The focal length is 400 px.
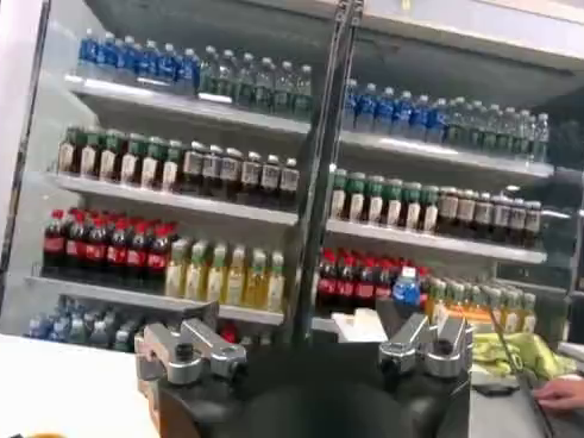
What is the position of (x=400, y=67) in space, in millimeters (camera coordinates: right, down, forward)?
(441, -617, 1613)

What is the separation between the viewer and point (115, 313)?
1507mm

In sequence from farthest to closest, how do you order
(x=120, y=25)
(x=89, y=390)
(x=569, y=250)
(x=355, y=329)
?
(x=120, y=25) → (x=569, y=250) → (x=355, y=329) → (x=89, y=390)

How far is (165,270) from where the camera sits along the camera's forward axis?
1397mm

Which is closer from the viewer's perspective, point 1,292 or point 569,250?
point 1,292

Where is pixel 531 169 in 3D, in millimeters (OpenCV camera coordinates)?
(949, -195, 1558)

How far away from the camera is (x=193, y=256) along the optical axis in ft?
4.604

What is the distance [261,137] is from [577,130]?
1.270 meters

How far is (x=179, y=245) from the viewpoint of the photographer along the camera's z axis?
1.405 m

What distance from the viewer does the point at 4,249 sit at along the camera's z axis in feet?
4.050

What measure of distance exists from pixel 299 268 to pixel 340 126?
495 millimetres

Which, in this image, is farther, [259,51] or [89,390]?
[259,51]

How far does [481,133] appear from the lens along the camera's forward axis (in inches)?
61.15

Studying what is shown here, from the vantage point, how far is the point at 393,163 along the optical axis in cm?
165.6

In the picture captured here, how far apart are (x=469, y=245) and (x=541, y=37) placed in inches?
32.07

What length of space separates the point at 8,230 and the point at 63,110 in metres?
0.474

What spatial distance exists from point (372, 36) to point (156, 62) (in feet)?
2.672

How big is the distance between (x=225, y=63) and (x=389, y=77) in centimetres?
67.3

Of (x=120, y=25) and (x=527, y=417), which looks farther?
(x=120, y=25)

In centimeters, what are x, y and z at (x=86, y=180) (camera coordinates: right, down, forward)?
(-72.0, -13.4, 137.0)

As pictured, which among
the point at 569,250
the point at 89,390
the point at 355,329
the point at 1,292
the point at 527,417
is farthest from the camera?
the point at 569,250

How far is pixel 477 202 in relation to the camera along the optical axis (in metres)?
1.515

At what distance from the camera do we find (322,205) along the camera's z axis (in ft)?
4.328
